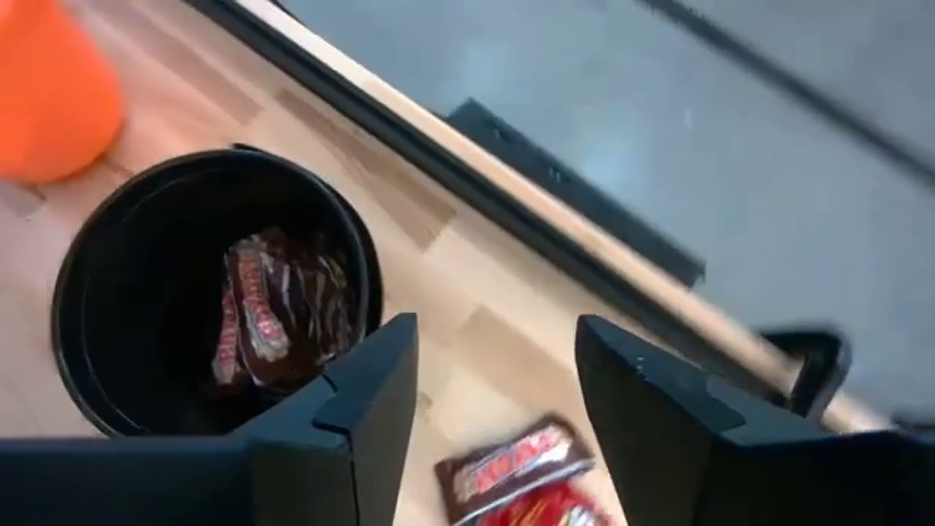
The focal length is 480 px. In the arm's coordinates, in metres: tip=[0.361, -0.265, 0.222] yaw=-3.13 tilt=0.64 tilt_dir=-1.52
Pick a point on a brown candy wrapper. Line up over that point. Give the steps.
Brown candy wrapper: pixel (485, 477)
Going straight down, the gripper lands at: (490, 377)
Offset right in the image ~ -0.005 m
Offset up in the image ~ -0.060 m
Image right, in the arm's axes = (cos(yaw), sin(yaw)) = (cos(-3.13), sin(-3.13)) = (-1.000, -0.012)
Image up, in the arm's axes = (-sin(yaw), cos(yaw)) = (0.012, -1.000)
Move = offset right * image right + offset up * image up = -0.005 * (-1.000, -0.012) + (-0.060) * (0.012, -1.000) = (0.004, 0.060) m
Goal = tip + move = (0.361, -0.265) + (0.004, 0.060) = (0.365, -0.205) m
Length of the move = sqrt(0.004**2 + 0.060**2) = 0.060 m
Lined up already (within 0.02 m)? 0.060 >= 0.02, so no
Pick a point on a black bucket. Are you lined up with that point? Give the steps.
Black bucket: pixel (140, 275)
Going straight down, the gripper lands at: (490, 377)
Offset right in the image ~ -0.192 m
Offset up in the image ~ 0.050 m
Image right, in the arm's axes = (cos(yaw), sin(yaw)) = (cos(-3.13), sin(-3.13)) = (-1.000, -0.012)
Image up, in the arm's axes = (-sin(yaw), cos(yaw)) = (0.012, -1.000)
Move = offset right * image right + offset up * image up = -0.192 * (-1.000, -0.012) + 0.050 * (0.012, -1.000) = (0.193, -0.048) m
Goal = tip + move = (0.361, -0.265) + (0.193, -0.048) = (0.554, -0.313) m
Length of the move = sqrt(0.193**2 + (-0.048)**2) = 0.199 m
Lined up (within 0.02 m)? 0.199 >= 0.02, so no
